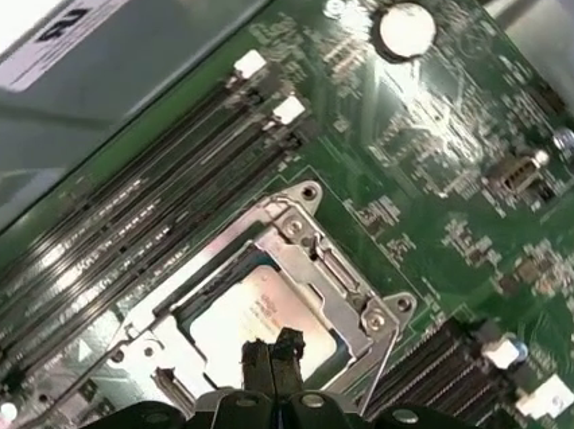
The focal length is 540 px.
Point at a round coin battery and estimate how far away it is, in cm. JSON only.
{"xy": [403, 28], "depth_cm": 19.6}
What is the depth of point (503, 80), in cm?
20.3
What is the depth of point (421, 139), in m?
0.203
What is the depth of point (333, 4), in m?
0.199
